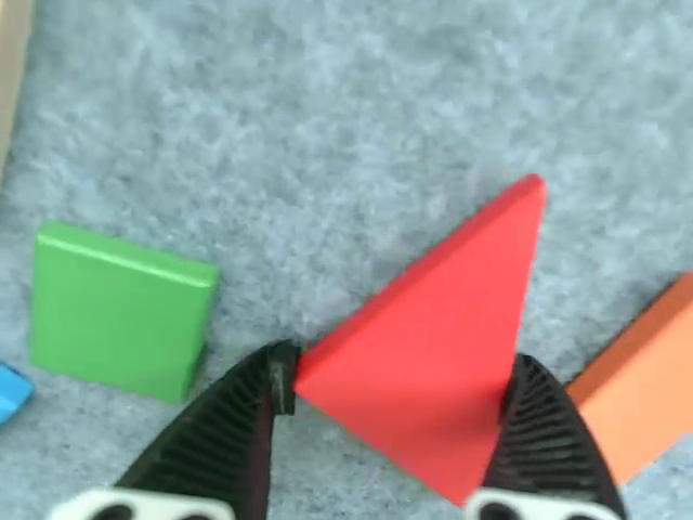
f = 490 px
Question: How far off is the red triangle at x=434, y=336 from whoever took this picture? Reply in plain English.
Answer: The scene depth at the red triangle at x=434, y=336 is 11.2 cm.

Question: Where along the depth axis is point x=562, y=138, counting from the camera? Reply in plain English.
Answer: Along the camera's viewing axis, point x=562, y=138 is 10.1 cm out.

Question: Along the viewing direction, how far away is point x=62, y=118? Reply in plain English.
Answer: Point x=62, y=118 has a depth from the camera of 10.4 cm.

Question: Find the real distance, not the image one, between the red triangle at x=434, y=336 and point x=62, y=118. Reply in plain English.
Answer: The direct distance between the red triangle at x=434, y=336 and point x=62, y=118 works out to 9.3 cm.

